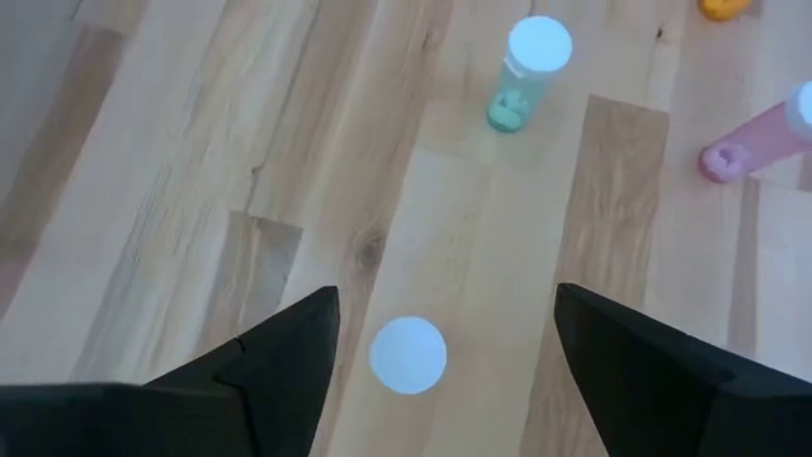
### From the camera's view, which way should the gripper move to reach the pink bottle at pixel (774, 137): left or right?
A) right
B) left
A

### Hauling the pink bottle at pixel (774, 137) over to the smaller bottle at pixel (539, 42), which side of the pink bottle at pixel (774, 137) is the trailing side, right or left?
A) right
B) left
A

